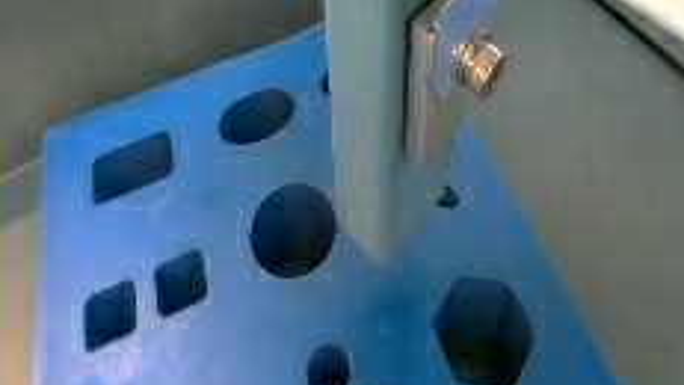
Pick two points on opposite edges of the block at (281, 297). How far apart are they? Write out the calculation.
Real span ~ 24.4 cm
Opposite edges: (39, 297), (567, 297)
Span in the image = 567 - 39 = 528 px
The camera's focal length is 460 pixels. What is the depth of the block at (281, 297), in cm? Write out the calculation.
Depth = focal length * real span / span in the image = 460 * 24.4 / 528 = 21.3 cm
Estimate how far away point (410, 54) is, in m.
0.123
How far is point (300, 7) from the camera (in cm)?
37.1
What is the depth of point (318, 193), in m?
0.242
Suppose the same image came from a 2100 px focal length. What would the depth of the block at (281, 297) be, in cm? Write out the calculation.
Depth = focal length * real span / span in the image = 2100 * 24.4 / 528 = 97.0 cm
